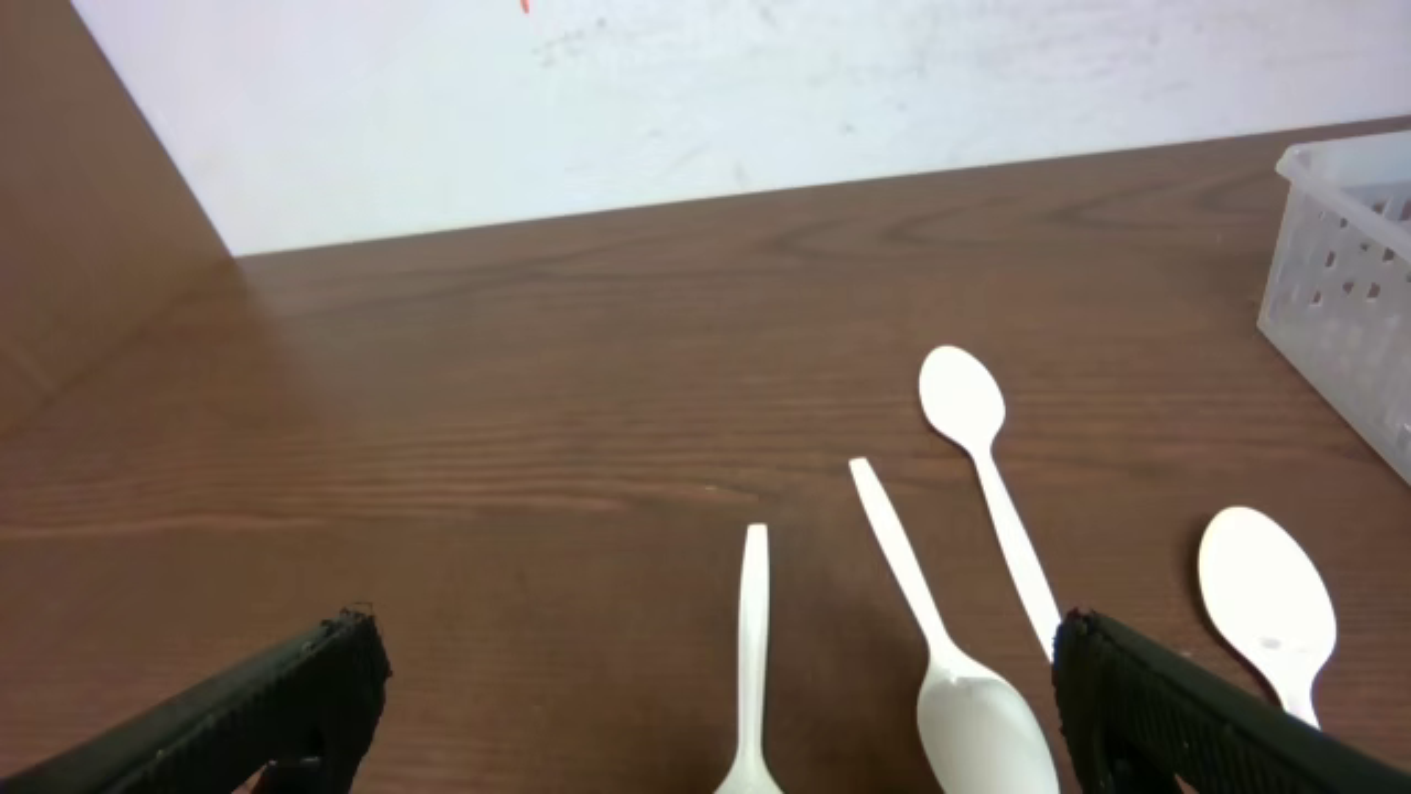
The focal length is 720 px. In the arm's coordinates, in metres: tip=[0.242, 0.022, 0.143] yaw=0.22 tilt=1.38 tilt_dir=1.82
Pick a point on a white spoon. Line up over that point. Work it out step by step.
White spoon: pixel (962, 400)
Spot straight below the gripper: below the picture
Gap right in the picture ≈ 0.102 m
Gap up in the picture ≈ 0.222 m
Picture right, in the arm's axes = (cos(yaw), sin(yaw)) = (cos(0.22), sin(0.22)) = (0.976, 0.218)
Picture up, in the arm's axes = (-sin(yaw), cos(yaw)) = (-0.218, 0.976)
Move = gap right · picture right + gap up · picture up = 0.102 · (0.976, 0.218) + 0.222 · (-0.218, 0.976) = (0.051, 0.239) m
Target = tip + move = (0.242, 0.022) + (0.051, 0.239) = (0.293, 0.261) m
Length of the move = √(0.051² + 0.239²) = 0.244 m
Lined up before moving (within 0.02 m)? 0.244 ≥ 0.02, so no
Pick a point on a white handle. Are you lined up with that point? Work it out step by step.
White handle: pixel (1026, 572)
Spot straight below the gripper: below the picture
Gap right in the picture ≈ 0.101 m
Gap up in the picture ≈ 0.123 m
Picture right, in the arm's axes = (cos(yaw), sin(yaw)) = (cos(0.22), sin(0.22)) = (0.976, 0.218)
Picture up, in the arm's axes = (-sin(yaw), cos(yaw)) = (-0.218, 0.976)
Move = gap right · picture right + gap up · picture up = 0.101 · (0.976, 0.218) + 0.123 · (-0.218, 0.976) = (0.072, 0.142) m
Target = tip + move = (0.242, 0.022) + (0.072, 0.142) = (0.314, 0.164) m
Length of the move = √(0.072² + 0.142²) = 0.159 m
Lined up (within 0.02 m)? 0.159 ≥ 0.02, so no
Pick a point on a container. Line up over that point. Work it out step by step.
Container: pixel (1334, 312)
Spot straight below the gripper: below the picture
Gap right in the picture ≈ 0.253 m
Gap up in the picture ≈ 0.209 m
Picture right, in the arm's axes = (cos(yaw), sin(yaw)) = (cos(0.22), sin(0.22)) = (0.976, 0.218)
Picture up, in the arm's axes = (-sin(yaw), cos(yaw)) = (-0.218, 0.976)
Move = gap right · picture right + gap up · picture up = 0.253 · (0.976, 0.218) + 0.209 · (-0.218, 0.976) = (0.201, 0.259) m
Target = tip + move = (0.242, 0.022) + (0.201, 0.259) = (0.443, 0.281) m
Length of the move = √(0.201² + 0.259²) = 0.328 m
Lined up before moving (within 0.02 m)? 0.328 ≥ 0.02, so no
